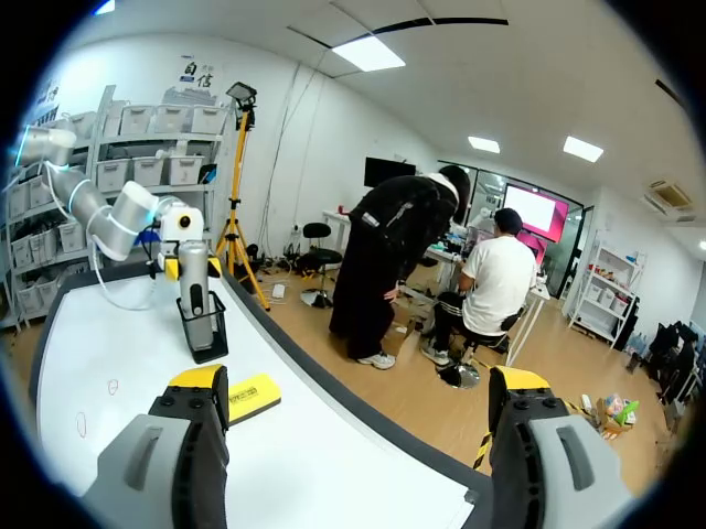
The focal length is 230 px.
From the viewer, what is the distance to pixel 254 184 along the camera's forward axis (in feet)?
7.744

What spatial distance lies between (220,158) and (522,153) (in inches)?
197.59

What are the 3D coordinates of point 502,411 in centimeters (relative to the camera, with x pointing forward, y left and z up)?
(6.0, -5.2, -5.1)

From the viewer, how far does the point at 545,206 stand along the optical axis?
1426 millimetres

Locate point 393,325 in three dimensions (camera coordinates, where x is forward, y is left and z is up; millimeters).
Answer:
(1577, -239, -389)

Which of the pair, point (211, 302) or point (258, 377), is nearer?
point (258, 377)

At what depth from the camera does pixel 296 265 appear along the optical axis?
270.6cm

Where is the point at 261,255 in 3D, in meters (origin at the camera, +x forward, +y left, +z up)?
(2.737, 1.213, 0.184)

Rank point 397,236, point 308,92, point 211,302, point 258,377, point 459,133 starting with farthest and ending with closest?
point 459,133 > point 308,92 > point 397,236 > point 211,302 > point 258,377

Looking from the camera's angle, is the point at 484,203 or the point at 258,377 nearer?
the point at 258,377

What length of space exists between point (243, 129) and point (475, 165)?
530.7cm

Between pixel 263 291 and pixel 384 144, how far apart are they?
3265 millimetres

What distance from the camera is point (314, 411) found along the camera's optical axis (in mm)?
297

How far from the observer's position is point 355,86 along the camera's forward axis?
9.058 feet

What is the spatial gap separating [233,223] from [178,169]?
0.682 meters

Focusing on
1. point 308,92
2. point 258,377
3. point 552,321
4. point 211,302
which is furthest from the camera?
point 552,321

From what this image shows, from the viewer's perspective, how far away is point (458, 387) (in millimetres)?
1383

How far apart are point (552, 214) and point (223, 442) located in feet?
7.168

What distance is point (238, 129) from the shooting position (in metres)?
1.661

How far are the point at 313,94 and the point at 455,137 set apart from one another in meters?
3.060

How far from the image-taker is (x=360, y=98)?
2.981 metres

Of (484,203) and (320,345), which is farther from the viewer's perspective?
(484,203)

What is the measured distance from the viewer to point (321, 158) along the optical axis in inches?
115.02
